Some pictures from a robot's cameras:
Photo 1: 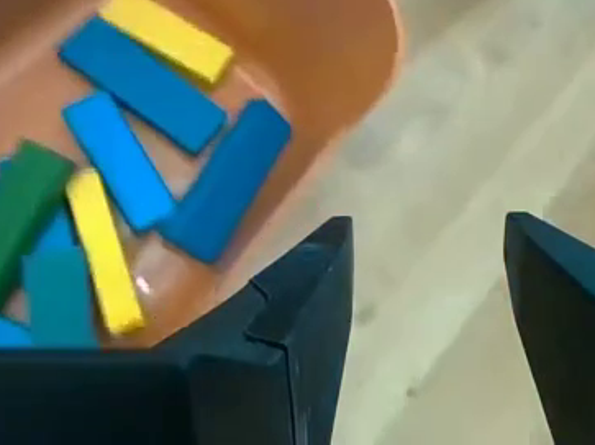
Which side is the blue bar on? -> Left.
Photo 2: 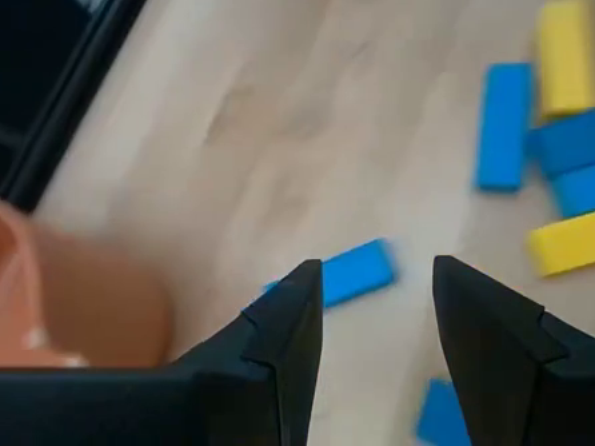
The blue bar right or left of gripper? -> Right.
